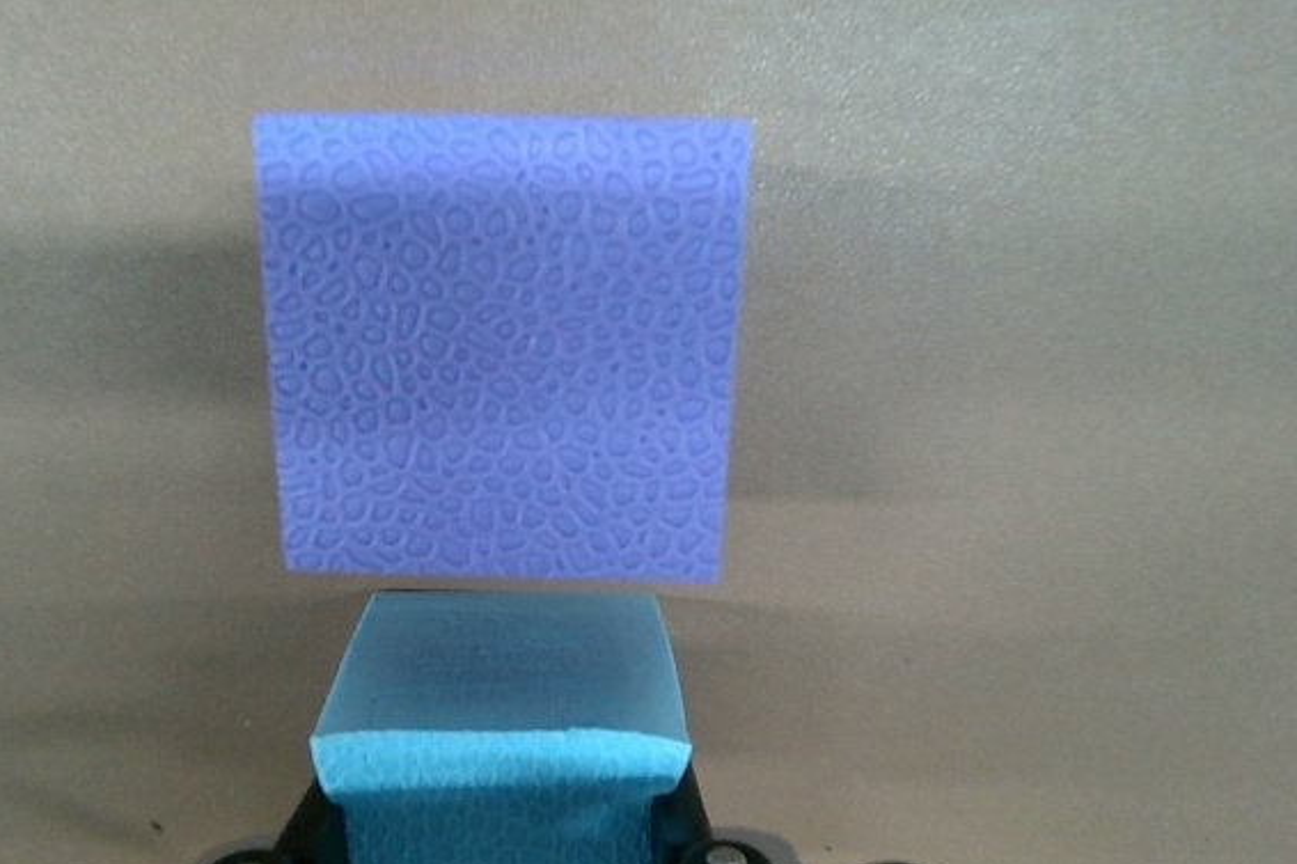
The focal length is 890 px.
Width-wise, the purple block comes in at 6 centimeters.
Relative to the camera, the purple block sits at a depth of 11 centimeters.
